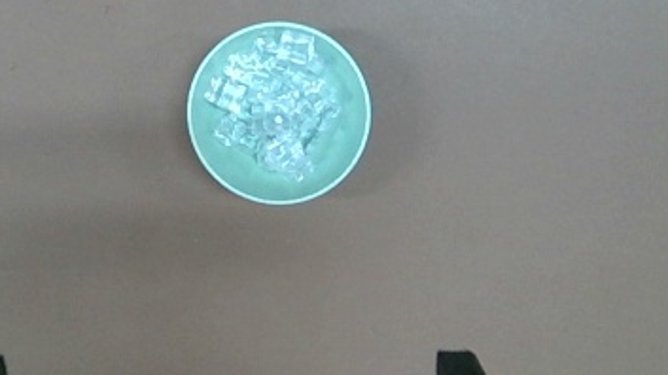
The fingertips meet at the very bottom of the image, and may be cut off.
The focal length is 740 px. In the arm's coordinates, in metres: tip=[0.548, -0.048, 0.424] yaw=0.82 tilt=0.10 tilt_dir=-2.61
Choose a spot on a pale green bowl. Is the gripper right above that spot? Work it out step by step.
Pale green bowl: at (335, 152)
Going straight down, the gripper lands at: (303, 132)
Gap right in the image: about 0.025 m
Gap up in the image: about -0.015 m
Image right, in the arm's axes = (cos(yaw), sin(yaw)) = (cos(0.82), sin(0.82)) = (0.682, 0.731)
Image up, in the arm's axes = (-sin(yaw), cos(yaw)) = (-0.731, 0.682)
Move = gap right * image right + gap up * image up = 0.025 * (0.682, 0.731) + (-0.015) * (-0.731, 0.682) = (0.028, 0.008) m
New position = tip + move = (0.548, -0.048) + (0.028, 0.008) = (0.576, -0.040) m
Length of the move = sqrt(0.028^2 + 0.008^2) = 0.029 m
Lined up (within 0.02 m)? 0.029 >= 0.02, so no
